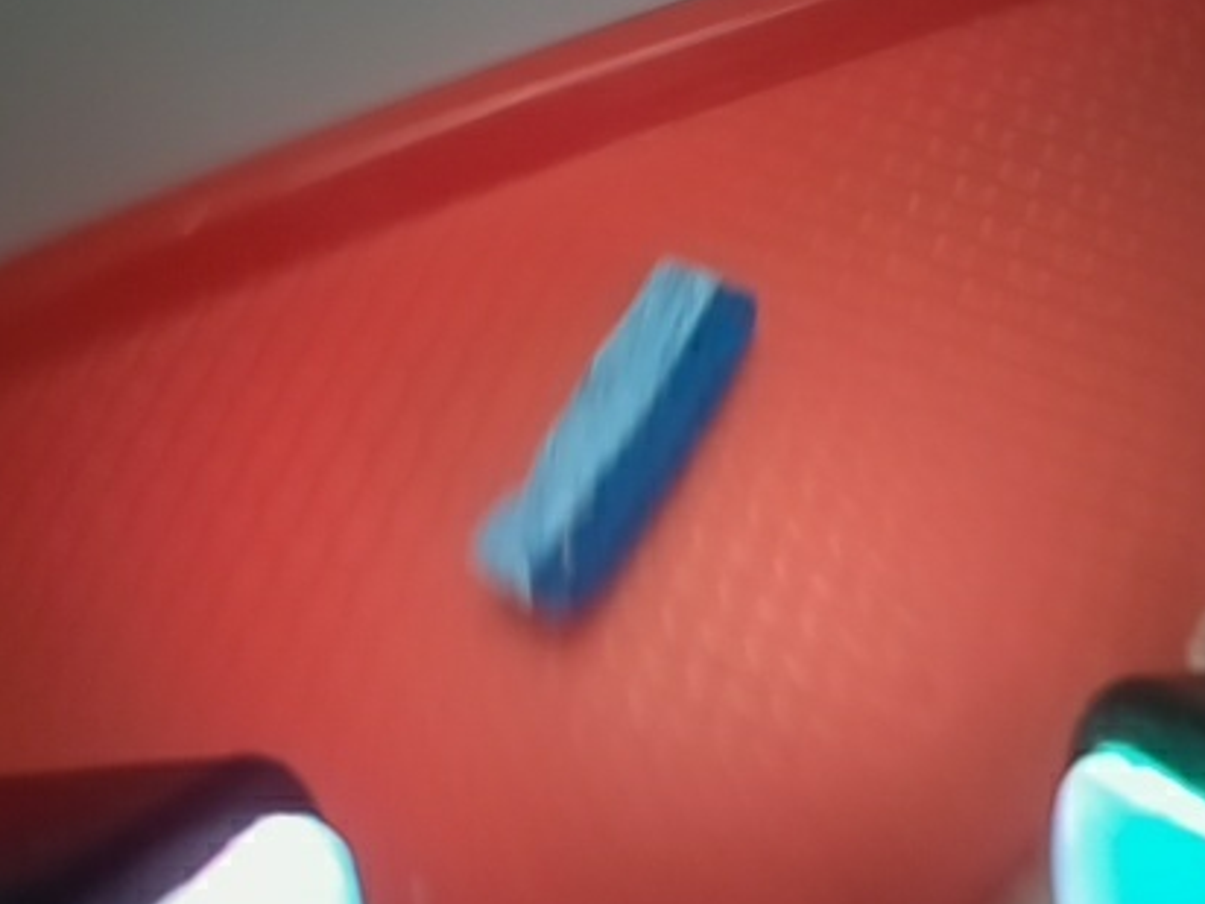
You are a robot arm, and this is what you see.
the way the red tray seen at (1188, 261) has to move sideways to be horizontally centred in the shot: left.
To place the red tray seen at (1188, 261) at the blue sponge, the robot would have to move it horizontally to the left in the image.
